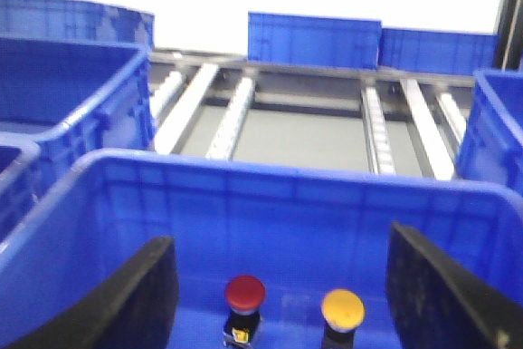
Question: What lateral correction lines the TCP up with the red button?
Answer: Left by 3.0 cm.

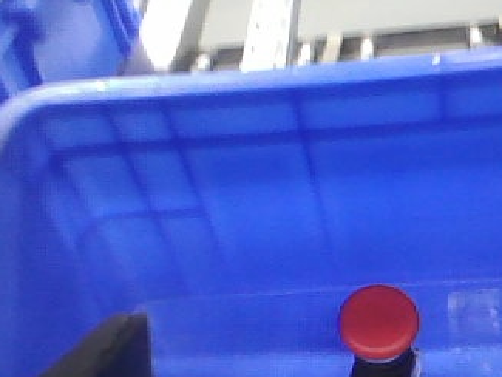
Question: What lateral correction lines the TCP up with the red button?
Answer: Right by 1.5 cm.

